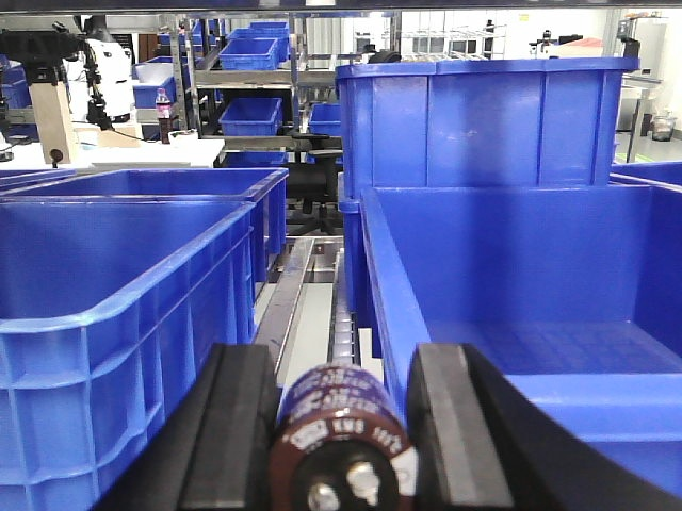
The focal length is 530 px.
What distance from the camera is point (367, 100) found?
0.63 meters

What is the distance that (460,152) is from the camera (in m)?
0.65

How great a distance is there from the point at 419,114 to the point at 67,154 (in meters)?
1.62

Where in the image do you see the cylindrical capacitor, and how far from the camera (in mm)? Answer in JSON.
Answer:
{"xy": [339, 448], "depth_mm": 92}

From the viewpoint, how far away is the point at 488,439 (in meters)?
0.09

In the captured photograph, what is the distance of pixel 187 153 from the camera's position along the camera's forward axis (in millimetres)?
2001

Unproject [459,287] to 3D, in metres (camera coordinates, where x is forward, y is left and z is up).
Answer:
(0.636, -0.147, -0.060)

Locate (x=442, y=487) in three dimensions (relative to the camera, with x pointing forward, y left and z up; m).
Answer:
(0.076, -0.015, -0.036)

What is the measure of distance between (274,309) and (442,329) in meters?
0.22

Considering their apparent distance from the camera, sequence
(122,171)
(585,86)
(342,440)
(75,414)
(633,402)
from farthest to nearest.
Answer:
(122,171) > (585,86) > (75,414) > (633,402) > (342,440)

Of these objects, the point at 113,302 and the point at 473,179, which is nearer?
the point at 113,302

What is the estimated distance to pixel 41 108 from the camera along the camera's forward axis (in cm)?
178.9

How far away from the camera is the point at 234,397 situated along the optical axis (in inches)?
3.79

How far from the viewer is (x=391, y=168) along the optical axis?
0.66 metres

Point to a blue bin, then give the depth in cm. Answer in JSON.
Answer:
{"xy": [512, 257], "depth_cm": 62.8}

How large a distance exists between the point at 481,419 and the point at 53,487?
250 millimetres

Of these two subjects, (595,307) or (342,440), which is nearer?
(342,440)

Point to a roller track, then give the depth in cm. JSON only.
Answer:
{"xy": [343, 313], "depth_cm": 73.1}

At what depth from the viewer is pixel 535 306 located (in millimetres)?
638

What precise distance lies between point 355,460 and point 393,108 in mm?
583
